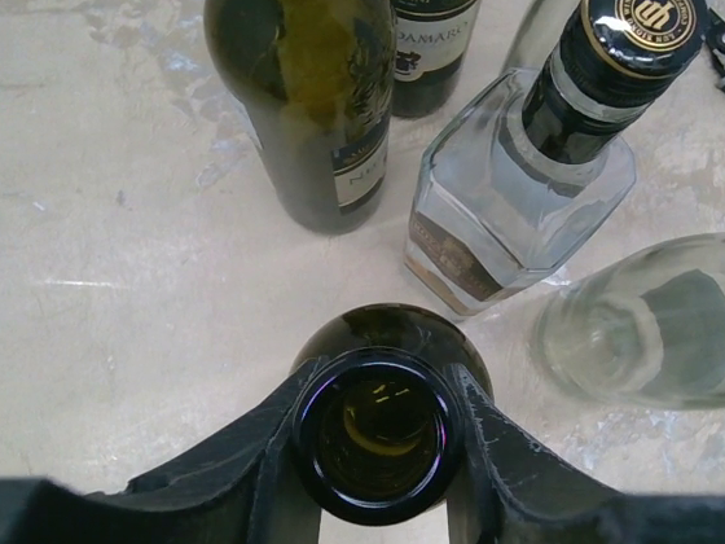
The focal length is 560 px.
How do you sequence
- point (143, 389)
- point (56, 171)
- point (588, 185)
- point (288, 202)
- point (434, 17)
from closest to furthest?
1. point (588, 185)
2. point (434, 17)
3. point (288, 202)
4. point (143, 389)
5. point (56, 171)

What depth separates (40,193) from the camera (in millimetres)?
401

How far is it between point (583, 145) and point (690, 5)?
4.4 centimetres

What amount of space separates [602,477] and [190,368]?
0.933ft

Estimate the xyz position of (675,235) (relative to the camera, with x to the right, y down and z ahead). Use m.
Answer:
(0.231, -0.027, 0.391)

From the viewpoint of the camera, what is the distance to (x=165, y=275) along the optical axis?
39.0 cm

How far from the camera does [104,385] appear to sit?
37.6 centimetres

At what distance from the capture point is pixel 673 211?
0.394 meters

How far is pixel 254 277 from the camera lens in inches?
15.31

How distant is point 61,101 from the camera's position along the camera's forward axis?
0.415 m

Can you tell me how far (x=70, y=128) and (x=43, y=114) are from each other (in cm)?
2.2

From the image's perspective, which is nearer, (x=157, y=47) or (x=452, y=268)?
(x=452, y=268)

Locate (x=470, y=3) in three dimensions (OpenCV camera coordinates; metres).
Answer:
(0.058, -0.142, 0.293)

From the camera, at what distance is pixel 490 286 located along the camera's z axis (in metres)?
0.240

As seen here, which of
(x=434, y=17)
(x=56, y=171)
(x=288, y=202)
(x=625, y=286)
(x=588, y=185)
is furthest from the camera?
(x=56, y=171)

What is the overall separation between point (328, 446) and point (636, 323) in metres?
0.194

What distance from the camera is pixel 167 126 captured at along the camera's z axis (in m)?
0.411

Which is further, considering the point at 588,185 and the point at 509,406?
the point at 509,406

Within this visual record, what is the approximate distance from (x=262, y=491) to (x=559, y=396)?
34.0 centimetres

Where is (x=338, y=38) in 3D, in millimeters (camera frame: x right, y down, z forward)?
(-8, -81, 197)

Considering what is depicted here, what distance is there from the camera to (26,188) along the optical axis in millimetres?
402

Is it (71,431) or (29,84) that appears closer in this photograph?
(71,431)

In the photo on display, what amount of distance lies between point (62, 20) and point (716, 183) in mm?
498
